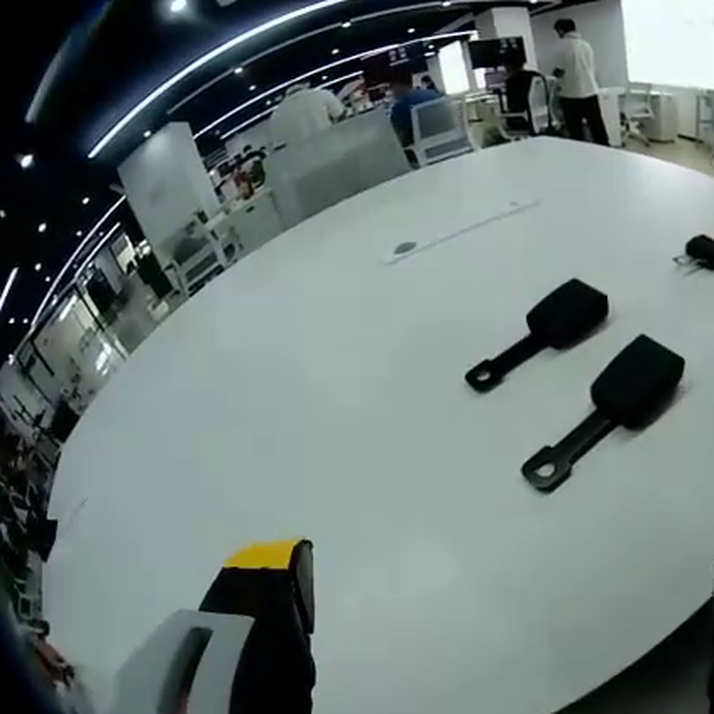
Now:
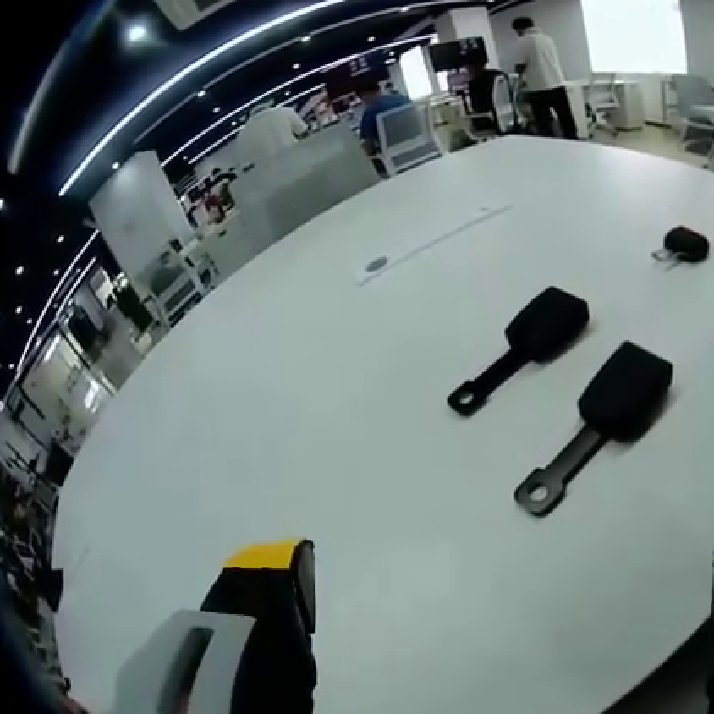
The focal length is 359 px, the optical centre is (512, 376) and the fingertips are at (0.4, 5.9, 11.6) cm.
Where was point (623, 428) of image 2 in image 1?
[632, 416]
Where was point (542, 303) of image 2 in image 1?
[564, 293]
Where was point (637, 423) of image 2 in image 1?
[646, 412]
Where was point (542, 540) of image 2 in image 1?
[545, 517]
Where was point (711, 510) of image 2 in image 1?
[712, 504]
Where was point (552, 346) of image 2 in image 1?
[571, 334]
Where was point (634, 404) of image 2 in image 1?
[644, 394]
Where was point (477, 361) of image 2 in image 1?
[499, 343]
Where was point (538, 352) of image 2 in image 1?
[557, 339]
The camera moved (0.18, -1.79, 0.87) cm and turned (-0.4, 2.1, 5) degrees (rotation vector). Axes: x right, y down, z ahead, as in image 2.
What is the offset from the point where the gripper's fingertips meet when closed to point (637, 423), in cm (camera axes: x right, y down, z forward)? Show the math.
Same point in image 1: (646, 412)
Lens distortion: small
Corrected for the turn = (646, 412) rotated by (0.4, -2.1, -5) degrees = (634, 398)
Disparity in y = 398 - 423 = -25 px
Pixels from centre = 398 - 376 = 22 px
Depth = (focal length * move down - pixels from centre * move ahead) / disparity = (359 * (-1.79) - 22 * 0.87) / (-25) = (-642.61 - 19.14) / (-25) = -661.75 / (-25) = 26.5 cm
Right of the camera ~ 9.6 cm
Down from the camera ~ 3.6 cm
From the fingertips = (right, down, depth) - fingertips = (9.6, 3.6, 26.5) - (0.4, 5.9, 11.6) = (9.2, -2.3, 14.9) cm
Between the fingers? no
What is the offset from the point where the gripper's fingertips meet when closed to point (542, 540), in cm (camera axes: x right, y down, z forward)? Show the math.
Same point in image 1: (545, 517)
Lens distortion: too large to triangulate
Depth by eye ~ 22.5 cm
Right of the camera ~ 2.0 cm
Down from the camera ~ 11.1 cm
From the fingertips = (right, down, depth) - fingertips = (2.0, 11.1, 22.5) - (0.4, 5.9, 11.6) = (1.6, 5.2, 10.9) cm
Between the fingers? no
